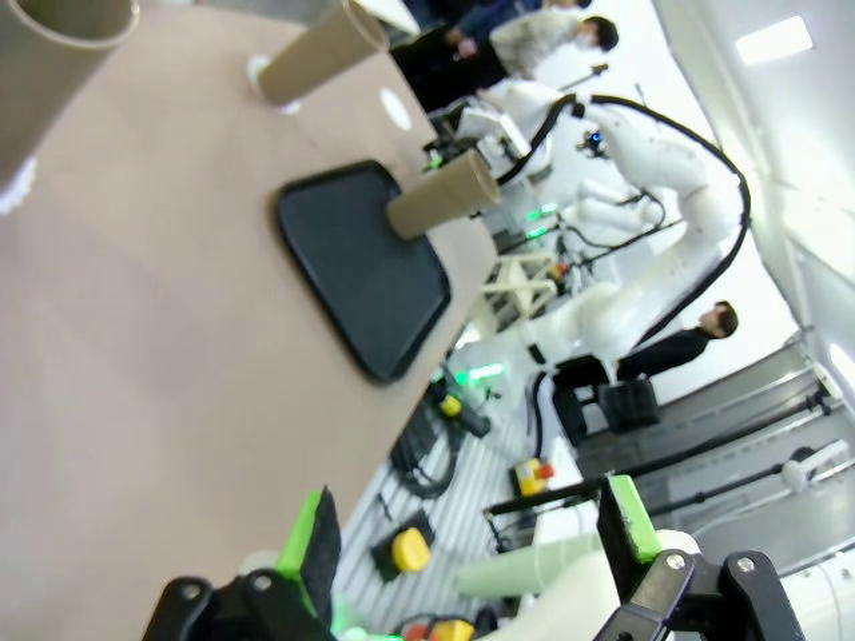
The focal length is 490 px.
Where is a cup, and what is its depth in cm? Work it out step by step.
Pixel: (452, 192)
Edges: (392, 225), (489, 174)
Span in pixels = √((489 - 392)² + (225 - 174)²) = 110 px
True span ≈ 16.5 cm
Depth = focal length × true span / span in pixels = 490 × 16.5 / 110 = 73.5 cm
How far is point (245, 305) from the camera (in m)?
0.426
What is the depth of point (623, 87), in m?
3.103
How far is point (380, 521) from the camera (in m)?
0.686
